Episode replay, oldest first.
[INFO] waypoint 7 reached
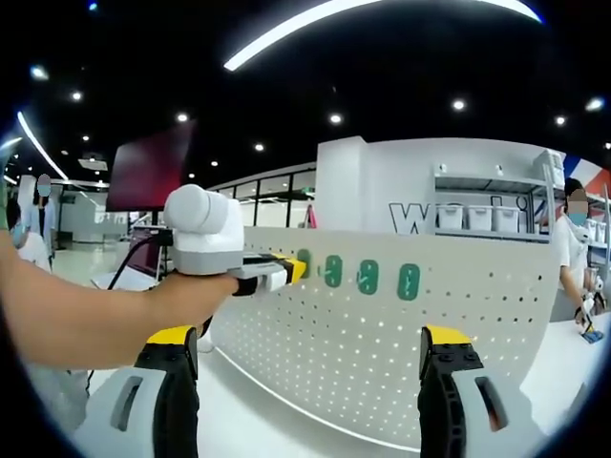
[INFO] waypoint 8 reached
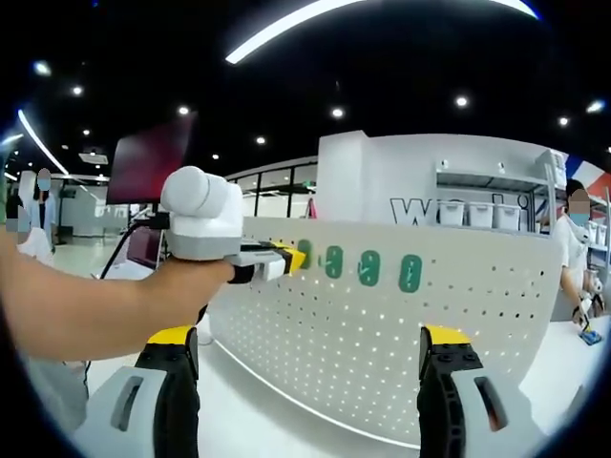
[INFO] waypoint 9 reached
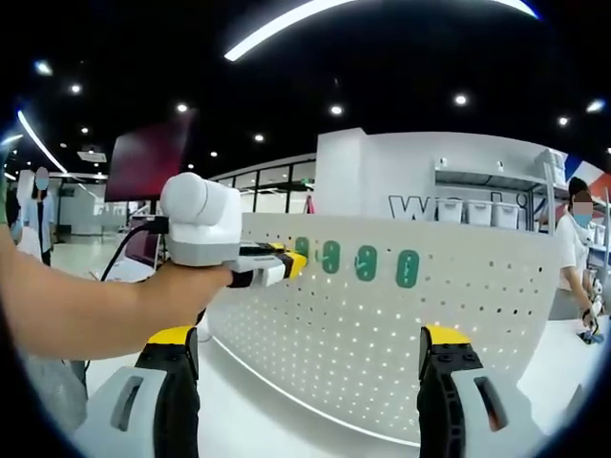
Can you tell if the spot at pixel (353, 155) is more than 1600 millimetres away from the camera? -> Yep.
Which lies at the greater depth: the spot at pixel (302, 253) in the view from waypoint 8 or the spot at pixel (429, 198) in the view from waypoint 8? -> spot at pixel (429, 198) in the view from waypoint 8
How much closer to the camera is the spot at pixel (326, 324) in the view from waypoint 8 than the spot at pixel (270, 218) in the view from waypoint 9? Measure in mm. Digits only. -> 65
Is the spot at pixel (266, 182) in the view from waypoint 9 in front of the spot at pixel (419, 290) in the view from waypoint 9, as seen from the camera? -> Nope.
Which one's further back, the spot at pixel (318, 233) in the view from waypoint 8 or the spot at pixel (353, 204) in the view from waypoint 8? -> spot at pixel (353, 204) in the view from waypoint 8
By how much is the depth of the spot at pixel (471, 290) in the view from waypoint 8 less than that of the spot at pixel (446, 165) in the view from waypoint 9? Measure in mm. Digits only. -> 1433
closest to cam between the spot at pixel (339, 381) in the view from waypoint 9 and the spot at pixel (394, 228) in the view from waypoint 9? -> spot at pixel (394, 228) in the view from waypoint 9
